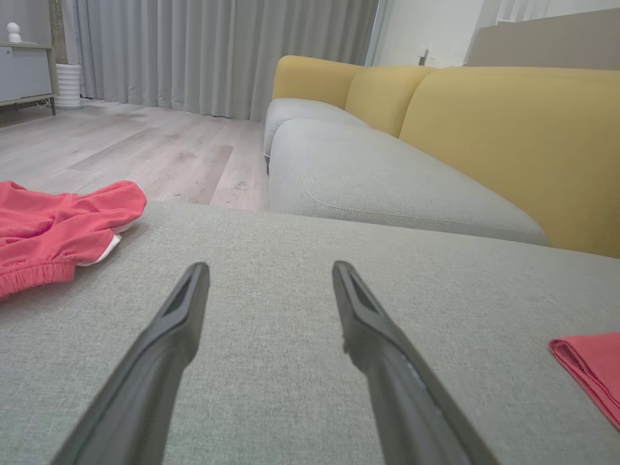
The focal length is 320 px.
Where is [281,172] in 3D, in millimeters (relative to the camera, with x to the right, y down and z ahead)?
(-86, -182, 963)

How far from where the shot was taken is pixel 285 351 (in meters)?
0.210

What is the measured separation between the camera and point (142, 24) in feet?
9.784

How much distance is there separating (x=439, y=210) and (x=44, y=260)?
0.663m

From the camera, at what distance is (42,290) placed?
0.695 feet

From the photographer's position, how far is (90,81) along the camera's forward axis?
3113 mm

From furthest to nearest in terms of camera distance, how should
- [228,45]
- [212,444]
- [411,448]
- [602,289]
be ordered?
[228,45], [602,289], [212,444], [411,448]

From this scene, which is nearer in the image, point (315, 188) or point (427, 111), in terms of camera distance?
point (315, 188)

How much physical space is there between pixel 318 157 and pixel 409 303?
0.632 meters

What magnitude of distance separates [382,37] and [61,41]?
281.3cm

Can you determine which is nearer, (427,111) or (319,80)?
(427,111)

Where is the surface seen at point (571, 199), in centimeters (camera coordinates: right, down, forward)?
(56.7, -7.0, 74.7)

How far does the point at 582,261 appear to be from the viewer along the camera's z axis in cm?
48.3

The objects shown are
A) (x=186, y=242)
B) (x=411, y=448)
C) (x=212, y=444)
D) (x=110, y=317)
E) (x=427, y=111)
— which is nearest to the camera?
(x=411, y=448)

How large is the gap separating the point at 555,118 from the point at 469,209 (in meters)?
0.360

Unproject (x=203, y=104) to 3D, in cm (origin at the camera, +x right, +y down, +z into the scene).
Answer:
(-115.0, -139.5, 336.5)

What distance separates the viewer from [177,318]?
0.246ft

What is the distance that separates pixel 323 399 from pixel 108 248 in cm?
21.4

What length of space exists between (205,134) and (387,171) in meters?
2.116

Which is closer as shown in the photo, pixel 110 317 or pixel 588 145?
pixel 110 317

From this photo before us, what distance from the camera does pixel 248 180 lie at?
1.676m

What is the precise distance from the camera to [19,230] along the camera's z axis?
22.8 cm

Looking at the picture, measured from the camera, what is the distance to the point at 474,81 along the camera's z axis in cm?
117.8
